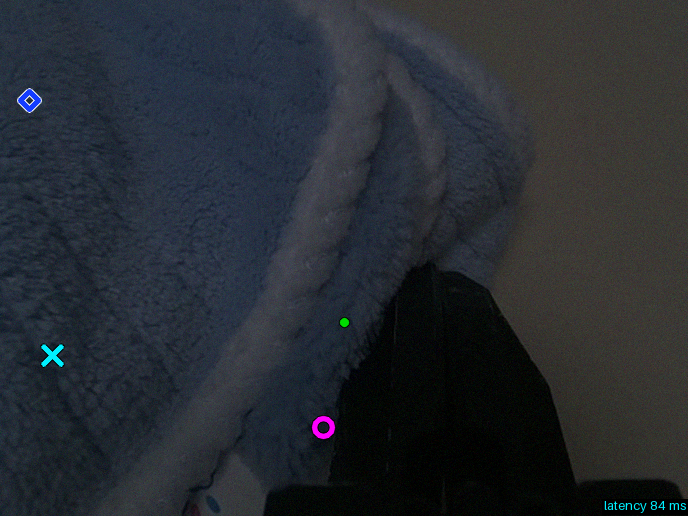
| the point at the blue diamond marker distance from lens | 5 inches |
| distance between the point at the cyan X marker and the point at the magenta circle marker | 2 inches |
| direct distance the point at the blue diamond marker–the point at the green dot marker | 3 inches |
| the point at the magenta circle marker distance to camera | 4 inches |
